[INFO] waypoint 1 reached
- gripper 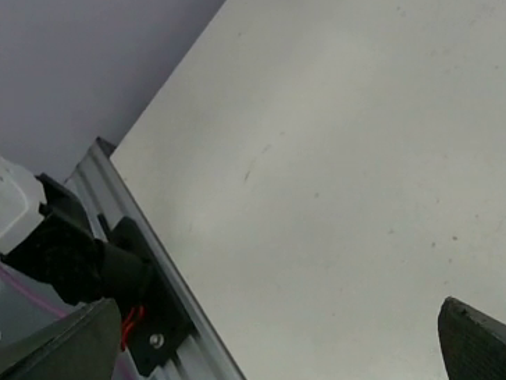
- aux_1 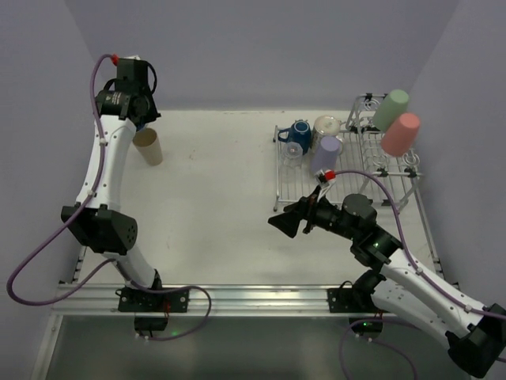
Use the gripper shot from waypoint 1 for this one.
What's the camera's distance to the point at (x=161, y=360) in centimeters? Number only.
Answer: 49.1
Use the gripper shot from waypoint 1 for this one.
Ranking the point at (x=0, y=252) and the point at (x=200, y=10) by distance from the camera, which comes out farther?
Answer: point at (x=200, y=10)
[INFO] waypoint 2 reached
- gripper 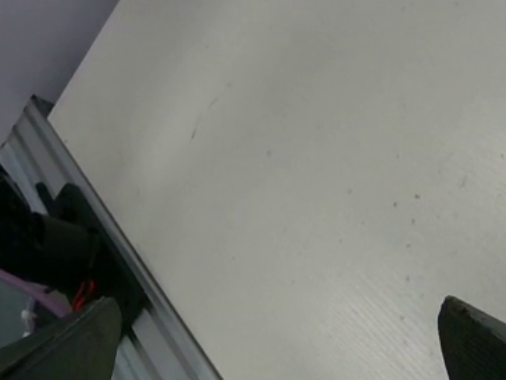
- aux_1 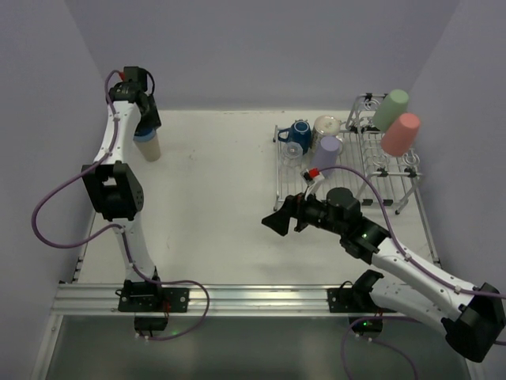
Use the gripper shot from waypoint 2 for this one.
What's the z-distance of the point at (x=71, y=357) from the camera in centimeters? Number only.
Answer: 11.2
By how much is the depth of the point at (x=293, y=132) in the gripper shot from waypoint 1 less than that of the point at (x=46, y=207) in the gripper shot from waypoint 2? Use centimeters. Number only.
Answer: 9.1
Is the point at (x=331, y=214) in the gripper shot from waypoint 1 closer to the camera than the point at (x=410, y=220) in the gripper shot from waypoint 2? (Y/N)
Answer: N
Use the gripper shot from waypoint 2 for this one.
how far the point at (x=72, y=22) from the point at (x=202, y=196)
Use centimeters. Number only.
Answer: 36.5
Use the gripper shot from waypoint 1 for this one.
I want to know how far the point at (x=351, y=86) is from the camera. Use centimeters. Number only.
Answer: 49.7
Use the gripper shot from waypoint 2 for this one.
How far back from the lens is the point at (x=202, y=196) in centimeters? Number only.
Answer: 47.1
